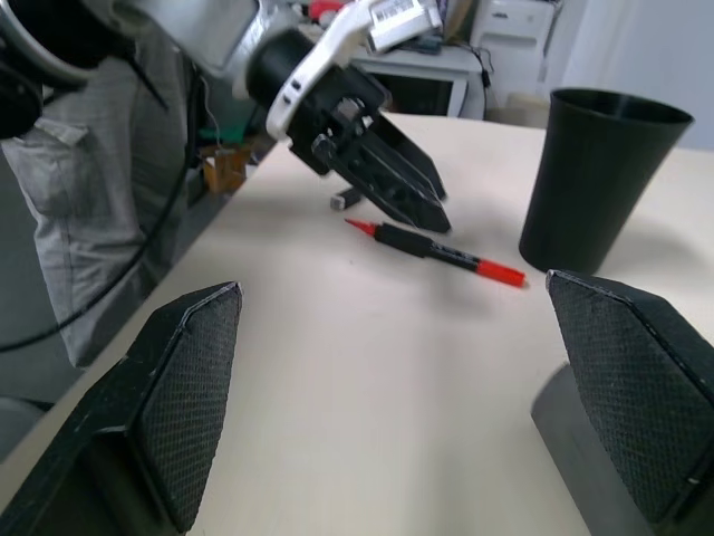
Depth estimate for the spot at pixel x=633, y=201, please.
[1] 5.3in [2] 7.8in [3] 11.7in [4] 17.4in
[3]
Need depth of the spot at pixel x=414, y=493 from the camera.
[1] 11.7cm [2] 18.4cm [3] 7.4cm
[2]
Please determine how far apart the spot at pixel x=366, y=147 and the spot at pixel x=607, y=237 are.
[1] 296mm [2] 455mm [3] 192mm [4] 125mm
[3]
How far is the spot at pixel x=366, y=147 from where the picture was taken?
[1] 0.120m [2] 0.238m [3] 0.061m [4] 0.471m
[2]
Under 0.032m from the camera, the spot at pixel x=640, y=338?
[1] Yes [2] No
[2]
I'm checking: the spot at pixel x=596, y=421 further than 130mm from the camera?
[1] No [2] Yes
[1]
